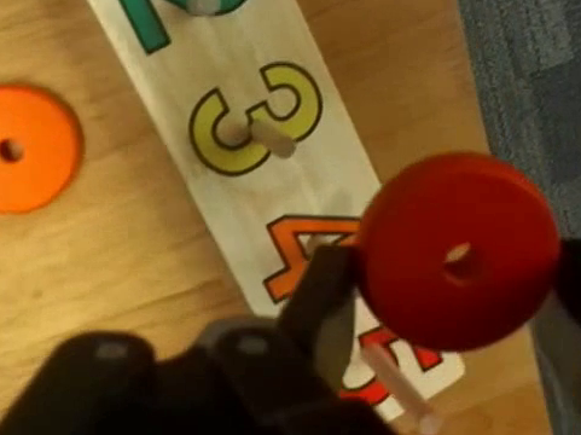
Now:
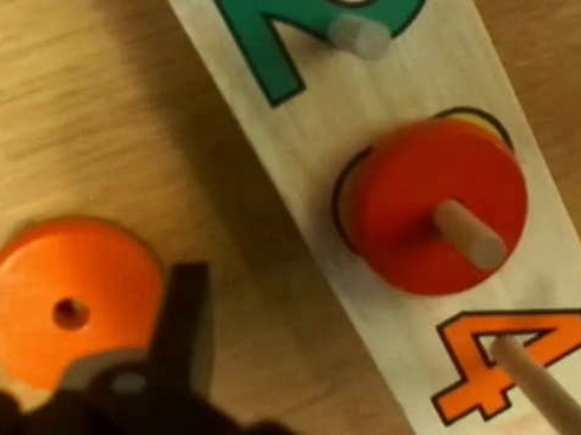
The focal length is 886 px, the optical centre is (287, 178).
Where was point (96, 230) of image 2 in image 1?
[31, 93]
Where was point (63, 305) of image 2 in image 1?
[3, 144]
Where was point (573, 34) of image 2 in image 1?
out of view
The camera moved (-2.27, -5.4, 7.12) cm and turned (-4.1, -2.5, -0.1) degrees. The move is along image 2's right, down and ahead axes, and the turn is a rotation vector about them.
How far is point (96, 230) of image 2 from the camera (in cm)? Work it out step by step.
Same point in image 1: (31, 93)
Lens distortion: small
Corrected for the turn = (31, 93) rotated by (4.1, 2.5, 0.1) degrees = (70, 29)
Parallax in y = 29 - 230 = -201 px
Pixels from centre = 29 - 178 = -149 px
Depth = (focal length * move down - pixels from centre * move ahead) / parallax = (886 * (-5.4) - (-149) * 7.12) / (-201) = (-4784.4 - (-1060.88)) / (-201) = -3723.52 / (-201) = 18.5 cm
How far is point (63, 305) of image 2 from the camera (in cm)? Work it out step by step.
Same point in image 1: (3, 144)
Lens distortion: small
Corrected for the turn = (3, 144) rotated by (4.1, 2.5, 0.1) degrees = (44, 81)
Parallax in y = 81 - 305 = -224 px
Pixels from centre = 81 - 178 = -97 px
Depth = (focal length * move down - pixels from centre * move ahead) / parallax = (886 * (-5.4) - (-97) * 7.12) / (-224) = (-4784.4 - (-690.64)) / (-224) = -4093.76 / (-224) = 18.3 cm
